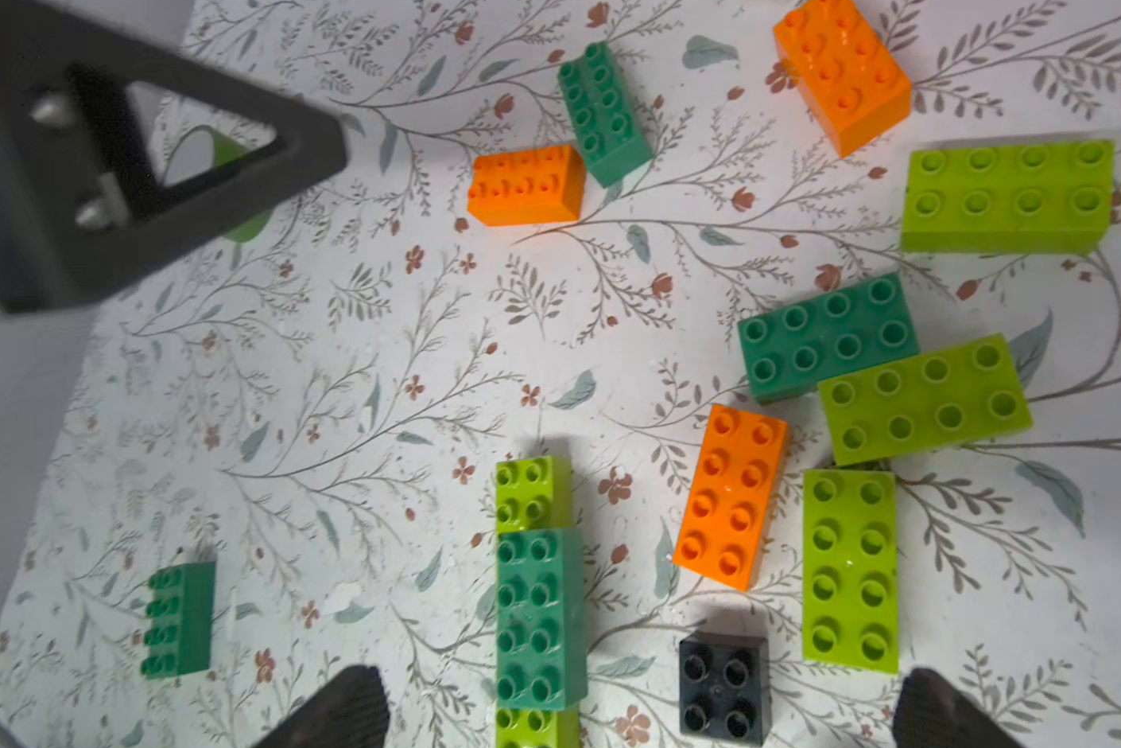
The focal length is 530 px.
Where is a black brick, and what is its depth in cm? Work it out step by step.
Pixel: (723, 695)
Endpoints: (679, 690), (764, 690)
Apparent span = 764 - 679 = 85 px
Physical span: about 3.3 cm
Distance = focal length * physical span / apparent span = 530 * 3.3 / 85 = 20.6 cm
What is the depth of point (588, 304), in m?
0.28
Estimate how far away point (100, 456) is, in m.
0.45
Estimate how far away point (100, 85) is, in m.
0.13
